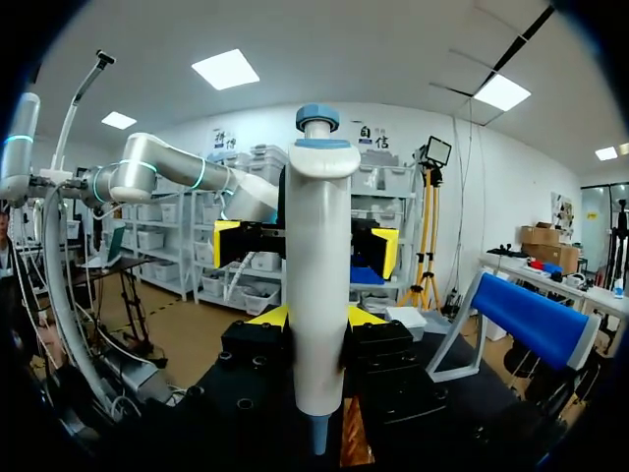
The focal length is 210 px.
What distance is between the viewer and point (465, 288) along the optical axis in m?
2.212

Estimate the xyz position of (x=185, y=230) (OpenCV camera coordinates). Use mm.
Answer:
(-1766, 5, 2338)

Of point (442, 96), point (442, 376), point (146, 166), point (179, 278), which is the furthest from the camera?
point (179, 278)

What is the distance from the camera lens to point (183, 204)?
6.663ft

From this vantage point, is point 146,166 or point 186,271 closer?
point 146,166

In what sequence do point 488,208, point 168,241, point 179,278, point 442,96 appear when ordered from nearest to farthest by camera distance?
point 442,96
point 488,208
point 179,278
point 168,241

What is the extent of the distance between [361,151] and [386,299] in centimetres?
169.3

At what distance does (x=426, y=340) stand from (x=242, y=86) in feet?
9.166

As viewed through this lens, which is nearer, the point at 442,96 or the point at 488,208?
the point at 442,96

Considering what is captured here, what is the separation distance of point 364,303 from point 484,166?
2.456 metres

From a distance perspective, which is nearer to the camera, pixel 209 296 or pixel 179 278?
pixel 209 296

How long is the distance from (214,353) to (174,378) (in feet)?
1.451

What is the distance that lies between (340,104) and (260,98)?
41.20 inches

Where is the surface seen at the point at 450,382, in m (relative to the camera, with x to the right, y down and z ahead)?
(0.301, 0.346, 0.303)

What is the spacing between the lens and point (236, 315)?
1.996 m

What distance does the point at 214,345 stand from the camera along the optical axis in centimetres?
138.9

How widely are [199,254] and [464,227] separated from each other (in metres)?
3.233

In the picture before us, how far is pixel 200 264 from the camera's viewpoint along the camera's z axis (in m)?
2.040

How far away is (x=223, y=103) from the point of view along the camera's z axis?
2275mm

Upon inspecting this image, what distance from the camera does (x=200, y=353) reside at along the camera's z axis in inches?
48.71

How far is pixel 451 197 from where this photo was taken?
86.03 inches

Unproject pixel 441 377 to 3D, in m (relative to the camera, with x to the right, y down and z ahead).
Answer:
(0.278, 0.332, 0.317)

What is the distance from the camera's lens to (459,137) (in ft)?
6.980
